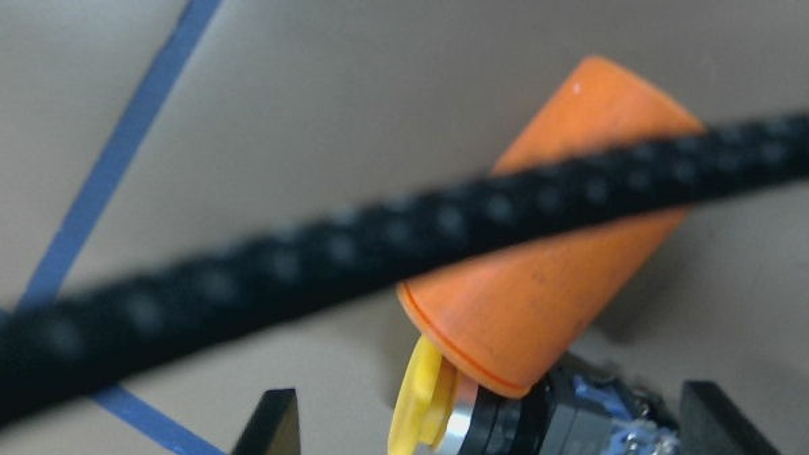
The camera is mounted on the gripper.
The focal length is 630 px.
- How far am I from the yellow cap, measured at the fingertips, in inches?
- 0.6 inches
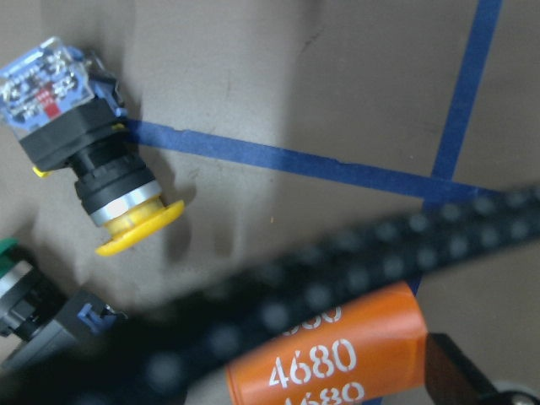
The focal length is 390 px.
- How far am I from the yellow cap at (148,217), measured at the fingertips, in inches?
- 3.1 inches
